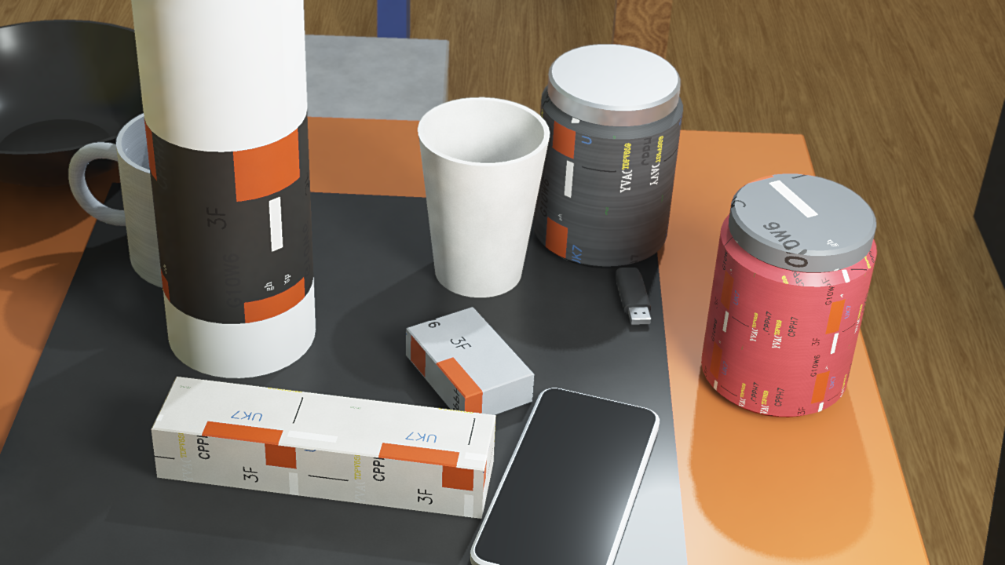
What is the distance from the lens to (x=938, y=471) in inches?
87.37

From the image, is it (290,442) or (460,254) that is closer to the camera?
(290,442)

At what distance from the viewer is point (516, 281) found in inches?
39.12

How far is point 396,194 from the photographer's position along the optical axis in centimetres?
108.0

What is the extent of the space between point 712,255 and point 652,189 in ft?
0.265

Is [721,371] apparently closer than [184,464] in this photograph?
No

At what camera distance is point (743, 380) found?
895 mm

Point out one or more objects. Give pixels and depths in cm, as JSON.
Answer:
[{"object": "cup", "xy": [481, 195], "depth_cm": 92.8}, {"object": "jar", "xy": [788, 294], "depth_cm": 84.9}]

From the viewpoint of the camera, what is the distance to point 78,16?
321.7cm

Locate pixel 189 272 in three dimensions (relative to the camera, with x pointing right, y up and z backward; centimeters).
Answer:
(-17.5, 0.5, -87.3)

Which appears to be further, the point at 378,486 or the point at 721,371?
the point at 721,371

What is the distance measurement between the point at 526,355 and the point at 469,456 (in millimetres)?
139

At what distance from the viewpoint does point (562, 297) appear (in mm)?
988

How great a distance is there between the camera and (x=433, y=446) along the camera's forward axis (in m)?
0.819

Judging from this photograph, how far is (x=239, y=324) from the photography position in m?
0.890

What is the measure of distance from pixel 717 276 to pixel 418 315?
0.631ft

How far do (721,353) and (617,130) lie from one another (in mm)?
154

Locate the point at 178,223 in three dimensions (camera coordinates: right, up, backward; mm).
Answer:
(-177, 32, -856)
